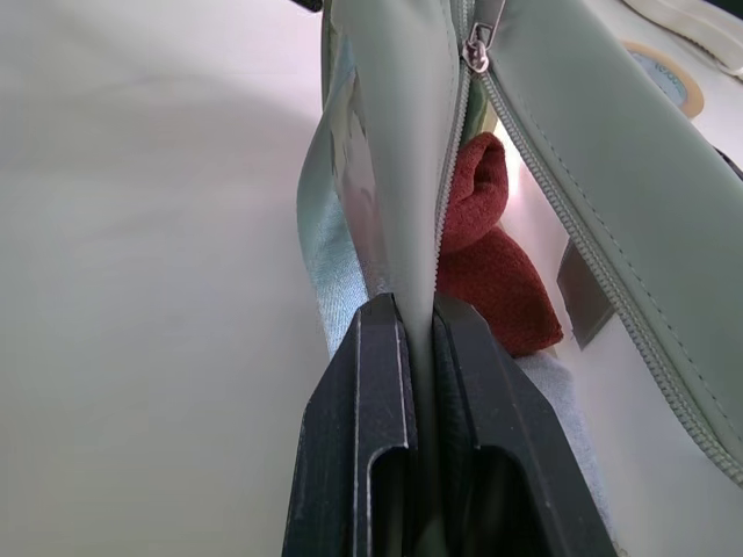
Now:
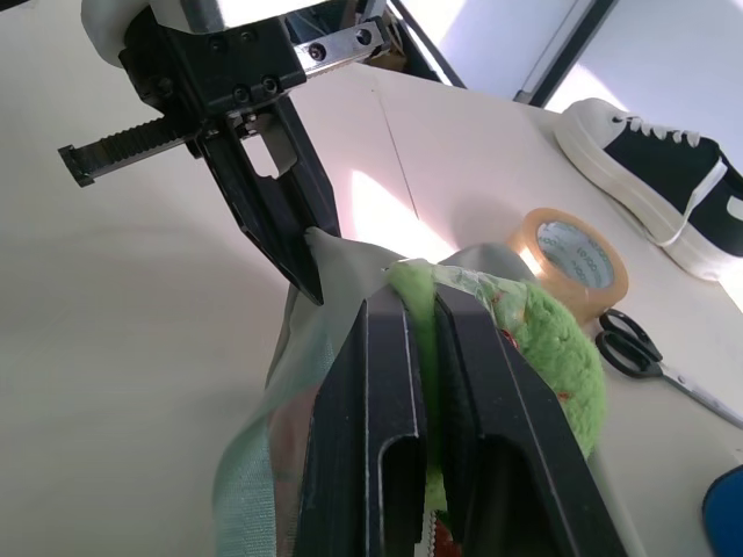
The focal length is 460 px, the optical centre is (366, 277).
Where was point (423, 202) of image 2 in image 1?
hidden
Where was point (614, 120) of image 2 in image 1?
out of view
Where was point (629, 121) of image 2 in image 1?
out of view
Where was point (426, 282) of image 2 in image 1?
moved
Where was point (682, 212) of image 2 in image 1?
out of view
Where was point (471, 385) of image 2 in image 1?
on the gripper
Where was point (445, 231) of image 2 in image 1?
hidden
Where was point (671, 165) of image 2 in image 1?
out of view
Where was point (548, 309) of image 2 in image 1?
moved
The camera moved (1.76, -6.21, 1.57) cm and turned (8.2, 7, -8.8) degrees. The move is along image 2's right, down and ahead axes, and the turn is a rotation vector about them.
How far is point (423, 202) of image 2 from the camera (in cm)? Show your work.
Match in image 1: hidden, so can't triangulate
Estimated depth ≈ 42.4 cm
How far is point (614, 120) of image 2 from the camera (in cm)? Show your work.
Match in image 1: out of view, so can't triangulate
Estimated depth ≈ 54.3 cm
